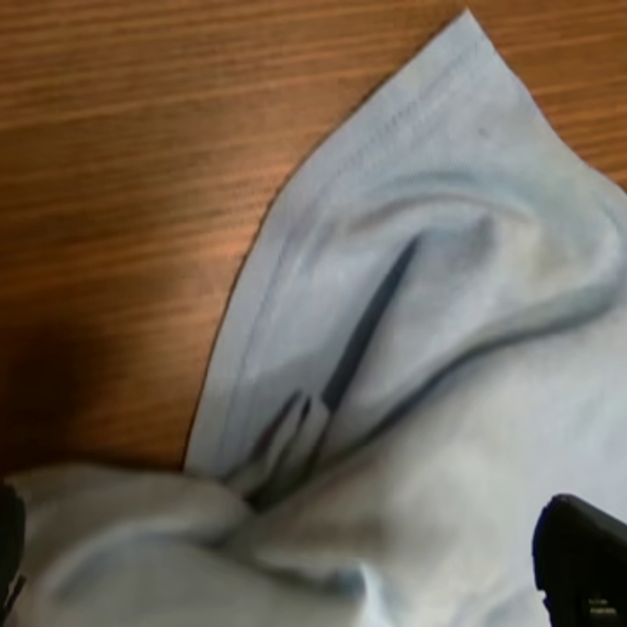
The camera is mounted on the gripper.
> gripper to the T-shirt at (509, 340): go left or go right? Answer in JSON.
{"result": "right"}
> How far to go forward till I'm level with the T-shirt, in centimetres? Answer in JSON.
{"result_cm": 8.9}
